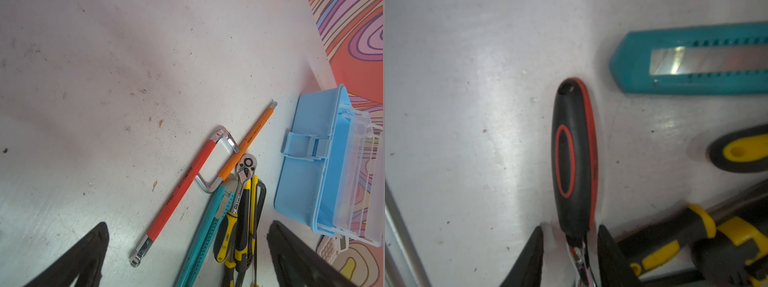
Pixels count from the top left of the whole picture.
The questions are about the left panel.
In camera coordinates, the red hex key at column 180, row 191 has a depth of 184 mm.
With respect to the fingers, the orange hex key at column 247, row 144 is located on the right.
Laterally, the red hex key at column 180, row 191 lies away from the gripper tips by 6 mm to the left.
The forward distance from the fingertips along the gripper's pointing direction to the orange hex key at column 247, row 144 is 159 mm.
